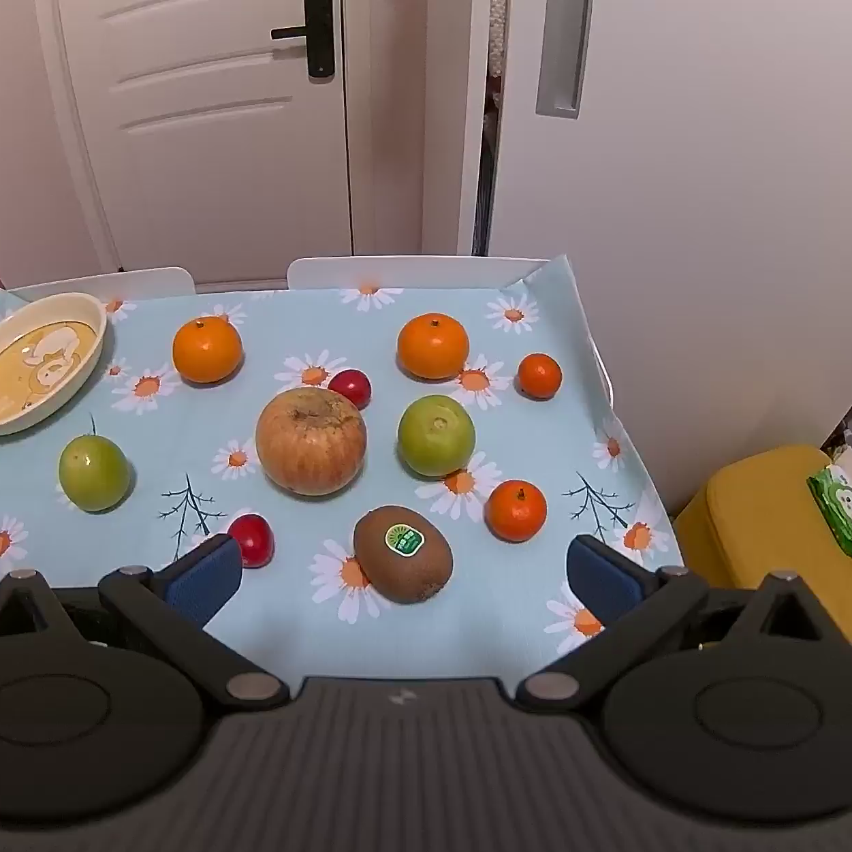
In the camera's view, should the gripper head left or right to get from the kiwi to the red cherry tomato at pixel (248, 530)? left
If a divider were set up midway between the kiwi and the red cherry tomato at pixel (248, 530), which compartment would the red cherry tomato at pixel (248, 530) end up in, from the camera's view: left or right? left
